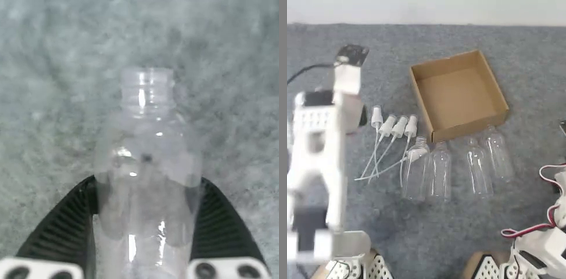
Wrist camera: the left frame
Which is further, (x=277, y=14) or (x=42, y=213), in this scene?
(x=42, y=213)

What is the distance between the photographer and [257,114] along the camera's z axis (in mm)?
120

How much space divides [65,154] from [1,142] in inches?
1.09

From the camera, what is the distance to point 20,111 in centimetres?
11.6

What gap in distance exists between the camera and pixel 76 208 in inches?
3.98

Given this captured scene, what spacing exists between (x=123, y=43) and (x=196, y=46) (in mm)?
30

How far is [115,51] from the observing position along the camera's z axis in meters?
0.109

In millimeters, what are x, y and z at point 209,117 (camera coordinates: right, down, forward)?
(32, -10, 119)

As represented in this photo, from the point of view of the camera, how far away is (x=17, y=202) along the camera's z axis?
133mm

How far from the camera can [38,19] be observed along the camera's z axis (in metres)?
0.105

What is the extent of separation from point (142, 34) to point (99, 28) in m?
0.017

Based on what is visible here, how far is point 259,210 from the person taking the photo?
13.9 centimetres

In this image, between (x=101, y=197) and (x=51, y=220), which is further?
(x=101, y=197)

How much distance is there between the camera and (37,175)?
128mm

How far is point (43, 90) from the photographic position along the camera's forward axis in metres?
0.114

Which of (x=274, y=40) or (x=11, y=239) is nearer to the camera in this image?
(x=274, y=40)

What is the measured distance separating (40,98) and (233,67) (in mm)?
84

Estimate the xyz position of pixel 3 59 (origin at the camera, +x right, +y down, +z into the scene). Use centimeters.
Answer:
(-5.4, -3.2, 10.9)

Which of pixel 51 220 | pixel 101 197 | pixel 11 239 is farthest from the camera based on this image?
pixel 11 239

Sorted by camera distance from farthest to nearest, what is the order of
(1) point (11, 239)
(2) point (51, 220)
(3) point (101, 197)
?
(1) point (11, 239)
(3) point (101, 197)
(2) point (51, 220)

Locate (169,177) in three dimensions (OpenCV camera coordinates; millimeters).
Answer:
(13, 17, 115)
